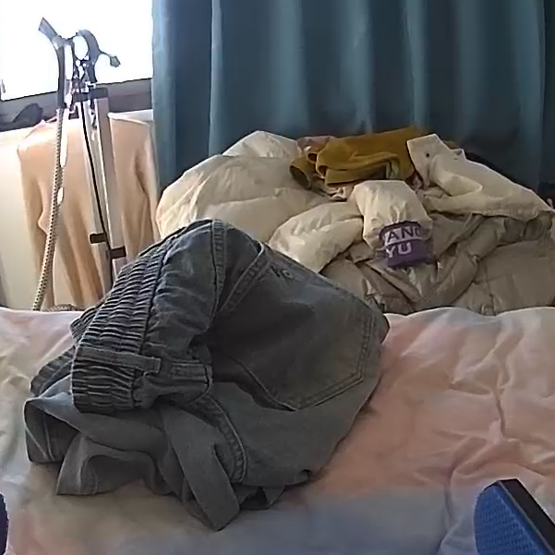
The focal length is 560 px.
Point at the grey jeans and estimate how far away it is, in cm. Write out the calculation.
Location: (215, 380)
Endpoints: (142, 480), (284, 257)
Size in pixels = sqrt((284 - 142)**2 + (480 - 257)**2) = 264 px
True size ~ 22.4 cm
Distance = focal length * true size / size in pixels = 560 * 22.4 / 264 = 47.5 cm
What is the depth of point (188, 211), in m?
1.138
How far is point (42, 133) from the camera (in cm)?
143.5
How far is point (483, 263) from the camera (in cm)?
101.3
